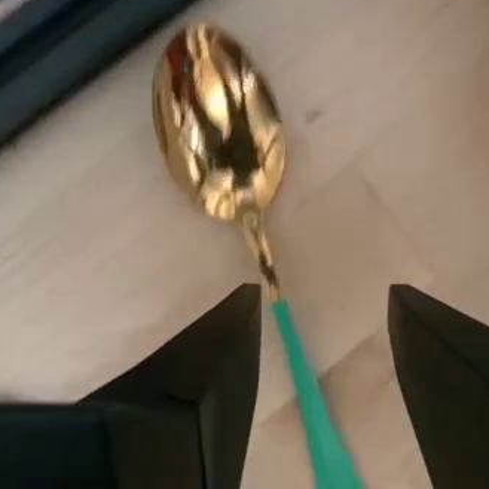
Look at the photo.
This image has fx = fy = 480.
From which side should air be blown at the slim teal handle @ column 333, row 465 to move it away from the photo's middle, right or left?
left
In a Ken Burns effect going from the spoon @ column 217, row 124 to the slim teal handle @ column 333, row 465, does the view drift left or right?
right
